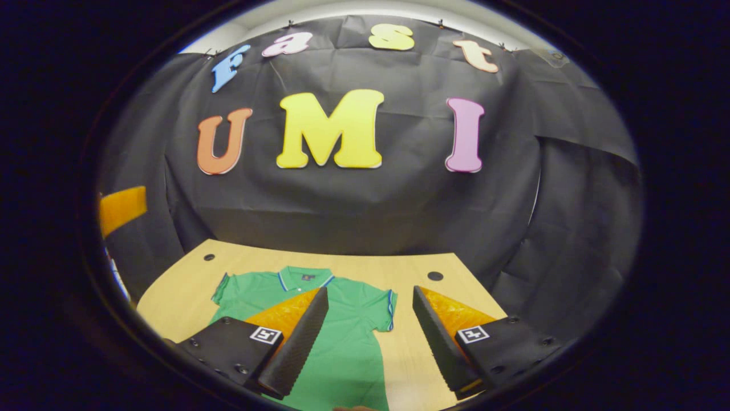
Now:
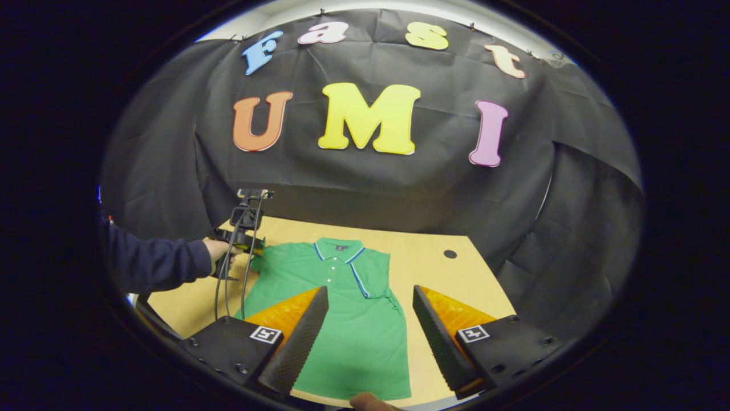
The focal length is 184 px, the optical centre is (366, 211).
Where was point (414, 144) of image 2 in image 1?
[380, 154]
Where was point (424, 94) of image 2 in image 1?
[388, 97]
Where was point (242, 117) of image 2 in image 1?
[205, 138]
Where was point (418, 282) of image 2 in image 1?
[398, 314]
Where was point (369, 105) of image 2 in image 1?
[328, 115]
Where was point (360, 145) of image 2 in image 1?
[321, 161]
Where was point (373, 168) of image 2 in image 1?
[337, 186]
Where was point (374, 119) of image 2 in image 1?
[334, 130]
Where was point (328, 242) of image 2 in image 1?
[294, 271]
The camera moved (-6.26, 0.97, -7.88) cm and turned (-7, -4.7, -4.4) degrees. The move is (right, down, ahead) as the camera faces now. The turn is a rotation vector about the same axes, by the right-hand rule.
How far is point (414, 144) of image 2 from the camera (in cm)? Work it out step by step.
In image 1: (380, 154)
Lens distortion: too large to triangulate
Depth ≈ 58.9 cm
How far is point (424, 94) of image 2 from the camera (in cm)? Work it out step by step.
In image 1: (388, 97)
Lens distortion: too large to triangulate
Depth ≈ 50.7 cm
